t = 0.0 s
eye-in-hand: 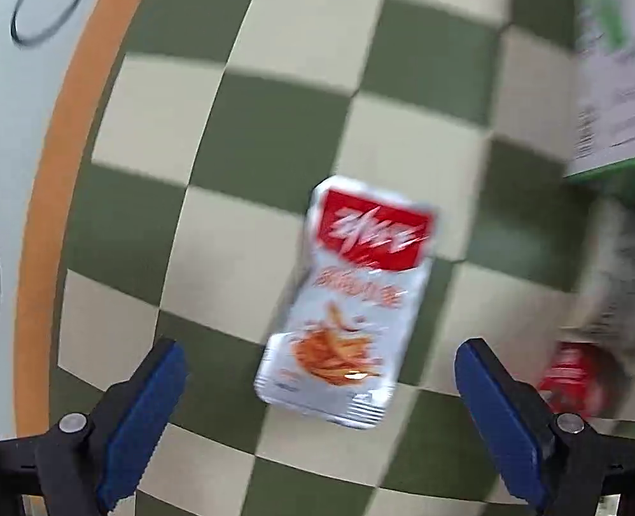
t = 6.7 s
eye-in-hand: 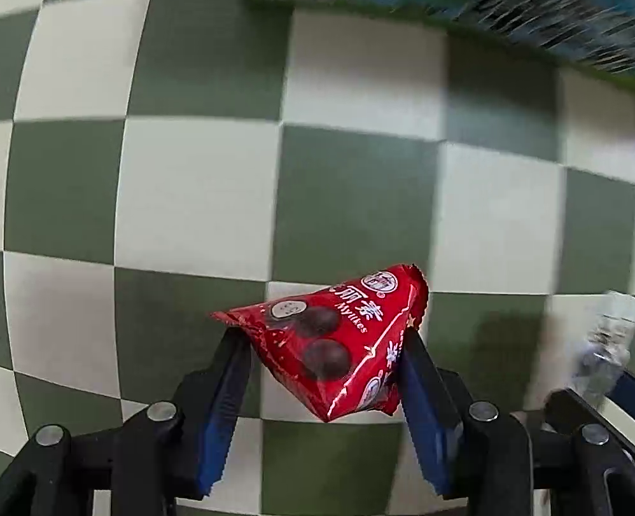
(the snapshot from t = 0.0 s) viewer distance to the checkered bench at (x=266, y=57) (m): 0.203
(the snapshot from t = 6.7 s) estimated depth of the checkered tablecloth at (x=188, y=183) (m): 0.175
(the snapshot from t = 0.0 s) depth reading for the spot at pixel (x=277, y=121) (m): 0.205
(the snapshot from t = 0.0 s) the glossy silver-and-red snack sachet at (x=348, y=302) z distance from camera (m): 0.204
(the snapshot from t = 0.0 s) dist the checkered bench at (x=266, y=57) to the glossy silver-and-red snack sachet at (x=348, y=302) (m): 0.147
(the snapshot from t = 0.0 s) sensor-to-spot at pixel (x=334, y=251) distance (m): 0.204
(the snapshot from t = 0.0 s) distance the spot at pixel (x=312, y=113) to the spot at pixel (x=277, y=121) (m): 0.020
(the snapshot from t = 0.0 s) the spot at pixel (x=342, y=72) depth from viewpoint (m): 0.200
